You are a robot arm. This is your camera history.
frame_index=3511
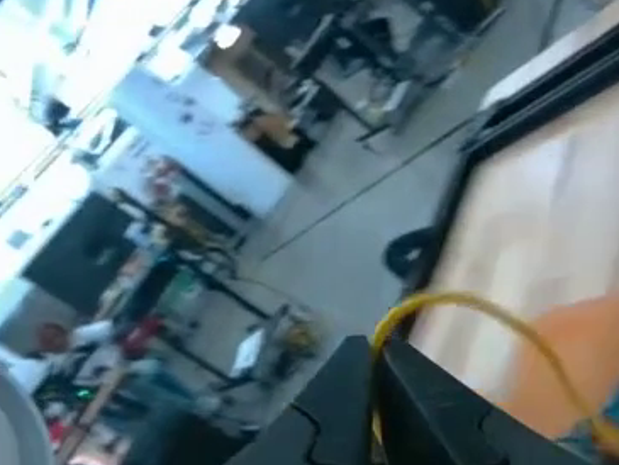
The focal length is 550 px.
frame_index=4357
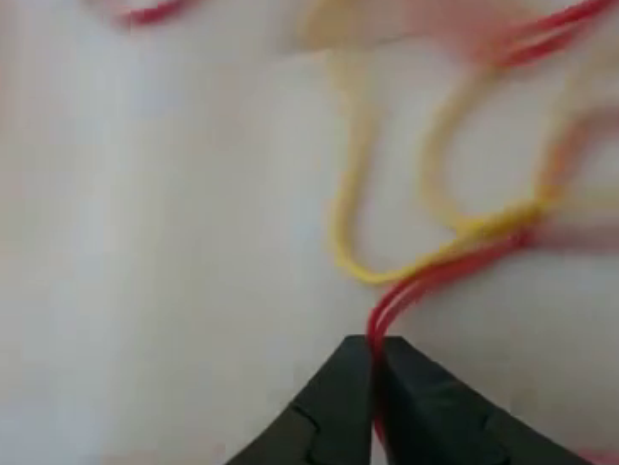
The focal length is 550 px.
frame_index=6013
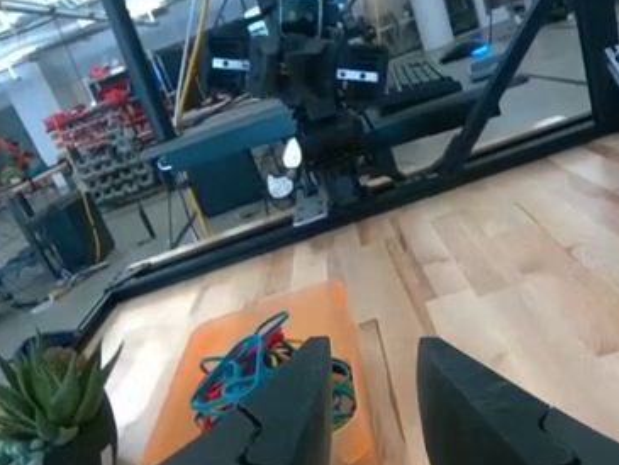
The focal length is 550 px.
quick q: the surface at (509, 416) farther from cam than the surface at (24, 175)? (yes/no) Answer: No.
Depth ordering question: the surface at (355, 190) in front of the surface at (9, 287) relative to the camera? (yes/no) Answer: Yes.
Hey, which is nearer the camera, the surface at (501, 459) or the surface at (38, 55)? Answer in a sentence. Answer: From the camera's viewpoint, the closer of the surface at (501, 459) and the surface at (38, 55) is the surface at (501, 459).
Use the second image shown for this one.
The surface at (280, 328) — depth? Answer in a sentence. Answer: The range from the camera to the surface at (280, 328) is 0.11 m.
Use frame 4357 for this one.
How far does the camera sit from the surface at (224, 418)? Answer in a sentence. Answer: The surface at (224, 418) sits 0.11 m from the camera.
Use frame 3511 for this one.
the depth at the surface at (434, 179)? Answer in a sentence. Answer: The depth of the surface at (434, 179) is 3.03 m.
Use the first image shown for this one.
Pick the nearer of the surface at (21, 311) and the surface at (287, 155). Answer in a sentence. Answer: Between the surface at (287, 155) and the surface at (21, 311), the nearer to the camera turns out to be the surface at (21, 311).
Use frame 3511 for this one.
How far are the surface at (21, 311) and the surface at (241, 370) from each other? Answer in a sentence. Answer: The distance from the surface at (21, 311) to the surface at (241, 370) is 1.57 m.
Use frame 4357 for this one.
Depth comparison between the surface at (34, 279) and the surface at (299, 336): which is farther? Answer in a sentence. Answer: Seen from the camera, of the surface at (34, 279) and the surface at (299, 336) the further one is the surface at (34, 279).
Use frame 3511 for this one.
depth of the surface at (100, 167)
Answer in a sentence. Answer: The camera sees the surface at (100, 167) at a depth of 4.69 m.
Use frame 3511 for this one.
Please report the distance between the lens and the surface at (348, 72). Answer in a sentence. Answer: The depth of the surface at (348, 72) is 4.23 m.
